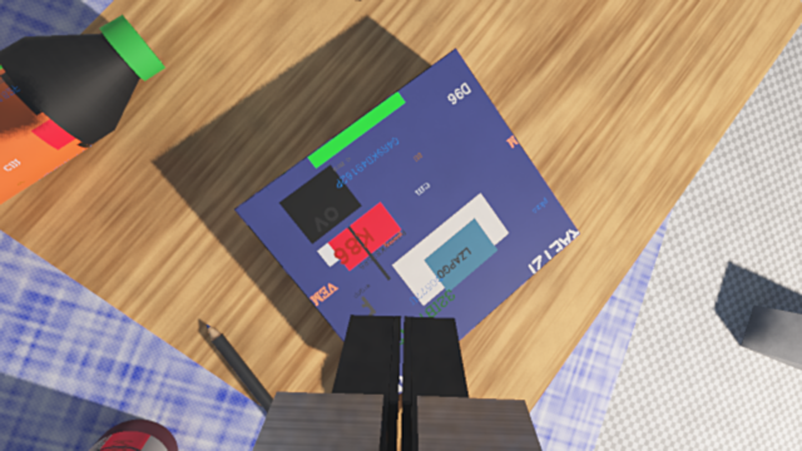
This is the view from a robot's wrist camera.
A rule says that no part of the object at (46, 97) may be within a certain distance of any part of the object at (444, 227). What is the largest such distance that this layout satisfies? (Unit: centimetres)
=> 7.4 centimetres
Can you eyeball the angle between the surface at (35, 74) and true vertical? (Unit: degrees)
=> 90 deg
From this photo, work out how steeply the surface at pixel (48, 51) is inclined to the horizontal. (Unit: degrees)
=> 32 deg
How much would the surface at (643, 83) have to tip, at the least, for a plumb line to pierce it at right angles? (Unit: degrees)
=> 0 deg
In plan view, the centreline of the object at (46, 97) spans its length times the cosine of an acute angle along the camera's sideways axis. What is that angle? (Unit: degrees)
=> 37 deg
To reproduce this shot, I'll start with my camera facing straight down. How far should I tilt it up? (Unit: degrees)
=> 14 deg
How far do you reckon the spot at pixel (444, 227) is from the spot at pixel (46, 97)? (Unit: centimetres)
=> 20.6 centimetres
